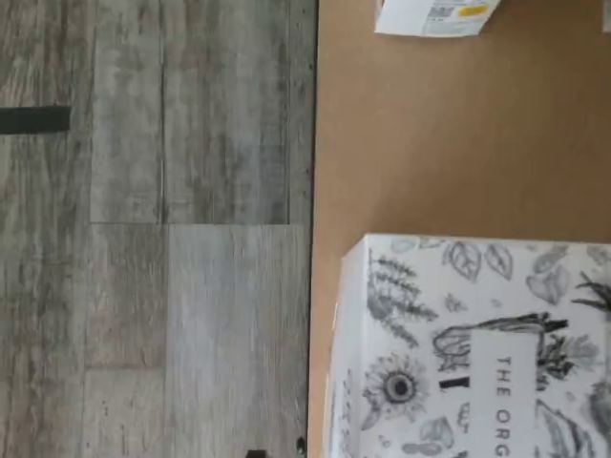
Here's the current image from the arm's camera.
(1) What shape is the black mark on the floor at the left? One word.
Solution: Rectangular
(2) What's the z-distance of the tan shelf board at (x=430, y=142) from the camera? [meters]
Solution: Somewhere near 0.32 meters.
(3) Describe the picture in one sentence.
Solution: Seen from above, a white box with black-and-white plant drawings sits on a tan surface, with part of another white package near the top and a grey wood-plank floor to the left.
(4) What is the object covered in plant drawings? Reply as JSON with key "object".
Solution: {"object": "box"}
